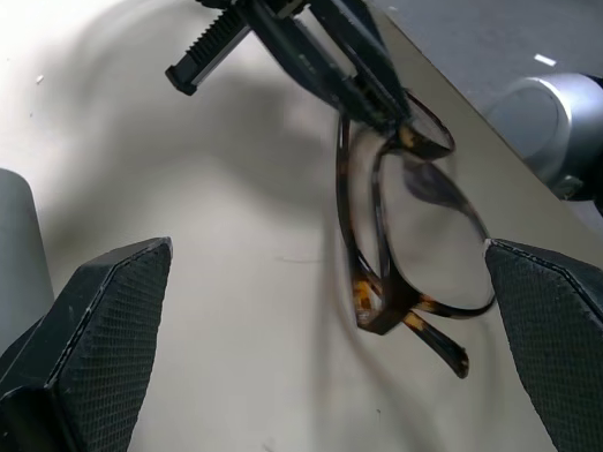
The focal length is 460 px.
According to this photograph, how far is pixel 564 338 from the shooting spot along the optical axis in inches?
2.95

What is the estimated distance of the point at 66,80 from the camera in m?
0.244

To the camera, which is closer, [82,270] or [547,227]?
[82,270]

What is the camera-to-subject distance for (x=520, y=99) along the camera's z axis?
34.3cm

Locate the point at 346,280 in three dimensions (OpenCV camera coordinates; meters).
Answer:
(0.015, 0.018, 0.152)

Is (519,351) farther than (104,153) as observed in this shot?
No

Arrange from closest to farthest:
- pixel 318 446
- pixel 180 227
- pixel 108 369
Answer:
pixel 108 369
pixel 318 446
pixel 180 227

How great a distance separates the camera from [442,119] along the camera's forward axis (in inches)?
7.34

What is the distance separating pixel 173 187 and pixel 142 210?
0.051 ft

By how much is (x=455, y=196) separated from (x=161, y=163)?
121mm

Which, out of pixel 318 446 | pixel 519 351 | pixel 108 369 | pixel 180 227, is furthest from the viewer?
pixel 180 227

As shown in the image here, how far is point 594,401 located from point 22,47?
1.077 ft

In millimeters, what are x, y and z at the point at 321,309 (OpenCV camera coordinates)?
(6, 27, 147)

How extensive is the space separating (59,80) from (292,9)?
164 mm

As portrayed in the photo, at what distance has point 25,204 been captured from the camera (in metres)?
0.165

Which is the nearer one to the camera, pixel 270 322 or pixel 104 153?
pixel 270 322

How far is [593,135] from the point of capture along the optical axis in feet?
1.006

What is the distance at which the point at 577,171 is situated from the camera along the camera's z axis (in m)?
0.318

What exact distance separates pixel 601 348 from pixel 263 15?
0.445ft

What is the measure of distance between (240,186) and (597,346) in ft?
0.449

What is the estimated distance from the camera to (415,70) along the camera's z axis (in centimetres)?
20.6

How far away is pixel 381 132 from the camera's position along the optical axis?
0.149 metres

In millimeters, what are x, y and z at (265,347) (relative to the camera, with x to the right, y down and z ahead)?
(-11, 38, 142)
